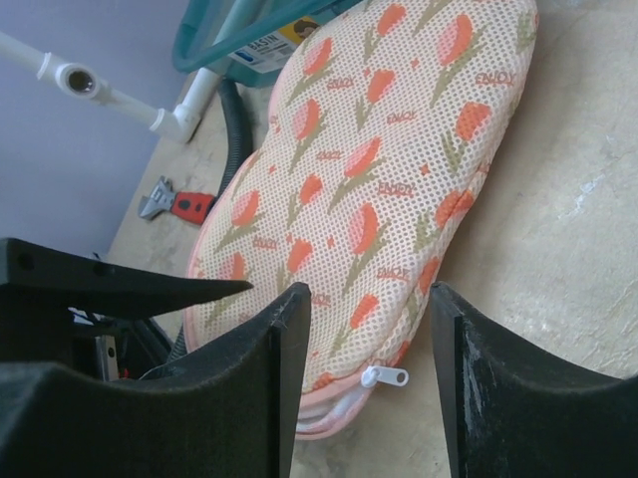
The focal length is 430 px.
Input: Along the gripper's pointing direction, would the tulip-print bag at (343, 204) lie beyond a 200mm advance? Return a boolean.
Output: false
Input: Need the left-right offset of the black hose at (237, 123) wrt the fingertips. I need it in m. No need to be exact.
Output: 0.15m left or so.
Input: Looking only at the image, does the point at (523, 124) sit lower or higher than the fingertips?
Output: The point at (523, 124) is higher in the image.
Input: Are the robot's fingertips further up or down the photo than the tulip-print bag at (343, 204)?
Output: The robot's fingertips are further down in the photo.
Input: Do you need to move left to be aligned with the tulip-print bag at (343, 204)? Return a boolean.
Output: true
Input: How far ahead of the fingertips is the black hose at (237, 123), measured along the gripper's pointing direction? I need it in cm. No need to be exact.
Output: Estimated 32cm.
